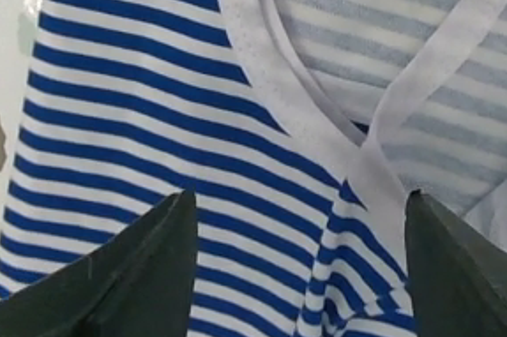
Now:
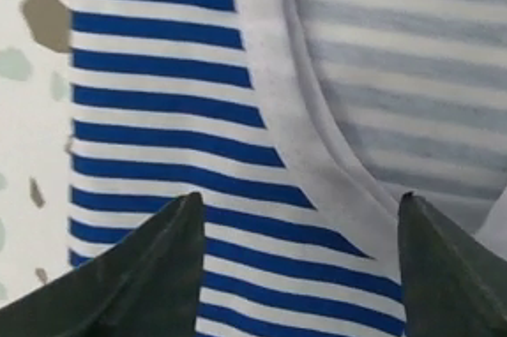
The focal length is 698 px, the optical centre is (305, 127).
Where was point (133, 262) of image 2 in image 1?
on the gripper
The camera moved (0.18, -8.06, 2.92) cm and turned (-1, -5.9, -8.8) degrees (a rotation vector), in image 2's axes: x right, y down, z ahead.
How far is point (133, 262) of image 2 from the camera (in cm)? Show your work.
Same point in image 1: it moves with the camera, so can't triangulate
Depth by eye: about 10.2 cm
